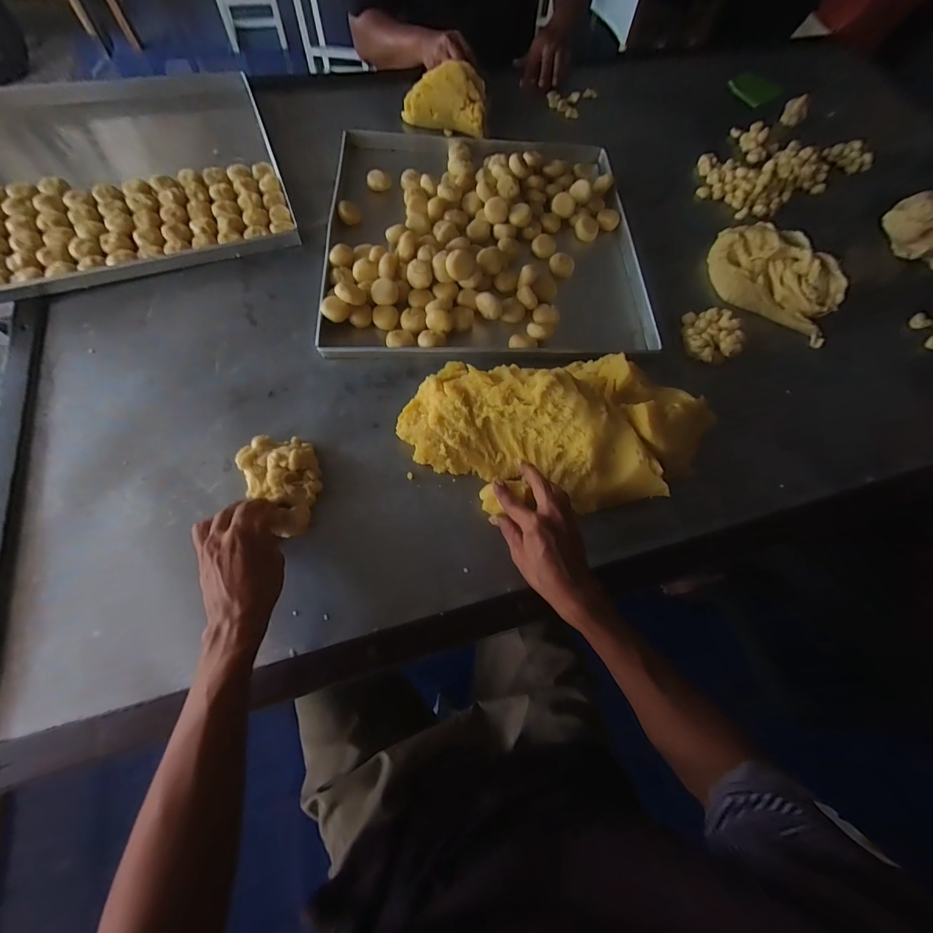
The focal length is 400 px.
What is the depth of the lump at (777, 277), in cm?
69.7
